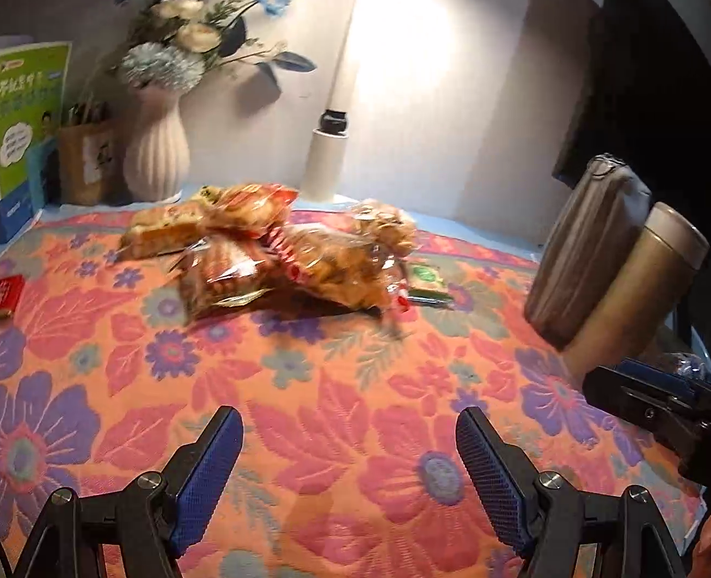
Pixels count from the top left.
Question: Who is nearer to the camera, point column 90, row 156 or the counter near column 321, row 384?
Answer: The counter near column 321, row 384, I think.

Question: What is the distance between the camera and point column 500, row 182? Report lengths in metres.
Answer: Close to 0.55 m.

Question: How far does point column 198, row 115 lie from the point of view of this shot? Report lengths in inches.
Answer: Maybe 16 in.

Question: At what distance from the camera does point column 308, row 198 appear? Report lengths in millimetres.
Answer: Close to 443 mm.

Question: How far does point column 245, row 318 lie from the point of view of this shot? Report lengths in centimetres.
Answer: 25 cm.

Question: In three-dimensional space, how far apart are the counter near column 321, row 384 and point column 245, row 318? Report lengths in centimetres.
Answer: About 8 cm apart.

